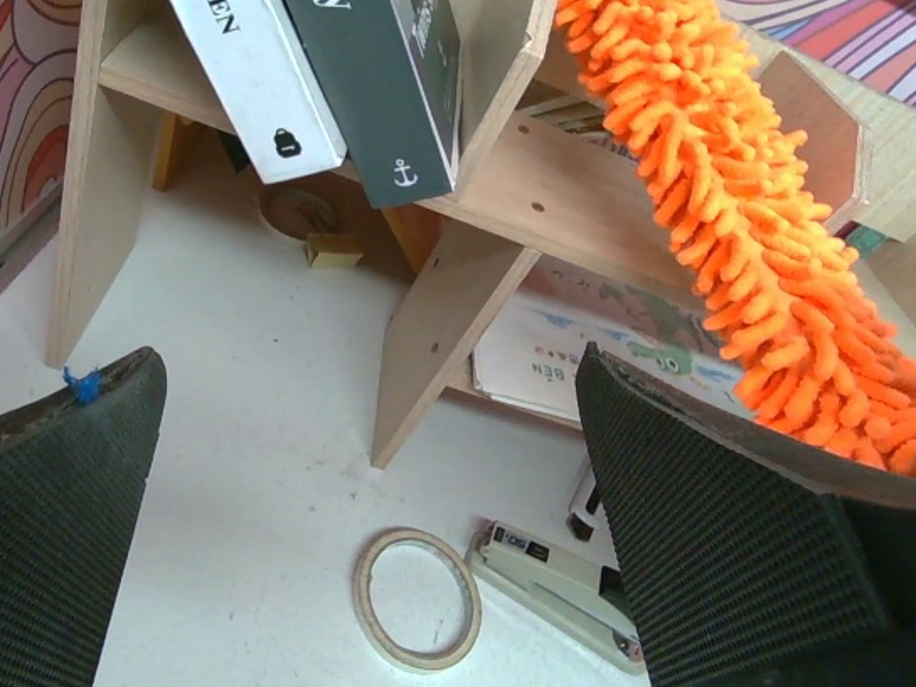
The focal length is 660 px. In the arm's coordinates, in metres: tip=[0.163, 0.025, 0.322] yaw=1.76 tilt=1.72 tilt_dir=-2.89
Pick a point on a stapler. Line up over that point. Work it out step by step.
Stapler: pixel (554, 586)
Spot straight below the gripper: below the picture
Gap right in the picture ≈ 0.246 m
Gap up in the picture ≈ 0.108 m
Picture right, in the arm's axes = (cos(yaw), sin(yaw)) = (cos(1.76), sin(1.76)) = (-0.188, 0.982)
Picture up, in the arm's axes = (-sin(yaw), cos(yaw)) = (-0.982, -0.188)
Move = gap right × picture right + gap up × picture up = 0.246 × (-0.188, 0.982) + 0.108 × (-0.982, -0.188) = (-0.152, 0.221) m
New position = tip + move = (0.163, 0.025) + (-0.152, 0.221) = (0.011, 0.246) m
Distance to move = √((-0.152)² + 0.221²) = 0.268 m
Lined up before moving (within 0.02 m)? 0.268 ≥ 0.02, so no
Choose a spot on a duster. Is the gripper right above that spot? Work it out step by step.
Duster: pixel (714, 165)
Spot straight below the gripper: below the picture
Gap right in the picture ≈ 0.161 m
Gap up in the picture ≈ 0.160 m
Picture right, in the arm's axes = (cos(yaw), sin(yaw)) = (cos(1.76), sin(1.76)) = (-0.188, 0.982)
Picture up, in the arm's axes = (-sin(yaw), cos(yaw)) = (-0.982, -0.188)
Move = gap right × picture right + gap up × picture up = 0.161 × (-0.188, 0.982) + 0.160 × (-0.982, -0.188) = (-0.187, 0.128) m
New position = tip + move = (0.163, 0.025) + (-0.187, 0.128) = (-0.024, 0.153) m
Distance to move = √((-0.187)² + 0.128²) = 0.227 m
Lined up (within 0.02 m)? 0.227 ≥ 0.02, so no
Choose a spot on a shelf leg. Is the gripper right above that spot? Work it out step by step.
Shelf leg: pixel (453, 308)
Spot straight below the gripper: below the picture
Gap right in the picture ≈ 0.125 m
Gap up in the picture ≈ 0.232 m
Picture right, in the arm's axes = (cos(yaw), sin(yaw)) = (cos(1.76), sin(1.76)) = (-0.188, 0.982)
Picture up, in the arm's axes = (-sin(yaw), cos(yaw)) = (-0.982, -0.188)
Move = gap right × picture right + gap up × picture up = 0.125 × (-0.188, 0.982) + 0.232 × (-0.982, -0.188) = (-0.251, 0.079) m
New position = tip + move = (0.163, 0.025) + (-0.251, 0.079) = (-0.088, 0.104) m
Distance to move = √((-0.251)² + 0.079²) = 0.263 m
Lined up (within 0.02 m)? 0.263 ≥ 0.02, so no
